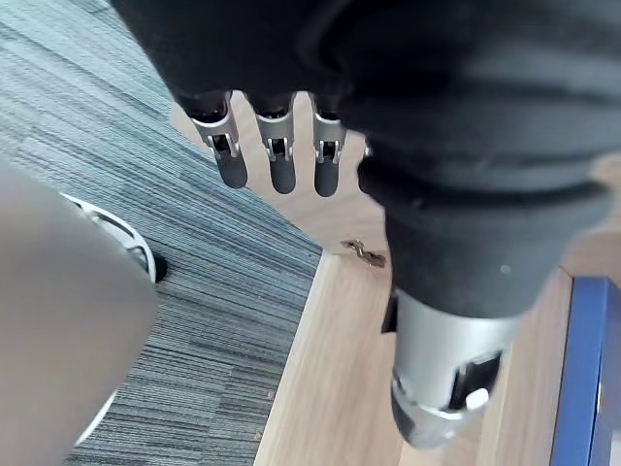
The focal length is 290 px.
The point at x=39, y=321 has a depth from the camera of 4.6 inches.
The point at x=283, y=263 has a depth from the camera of 27.8 inches.
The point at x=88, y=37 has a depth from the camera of 21.1 inches.
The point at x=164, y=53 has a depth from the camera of 2.5 inches.
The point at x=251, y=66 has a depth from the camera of 2.4 inches.
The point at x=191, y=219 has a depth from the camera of 23.8 inches.
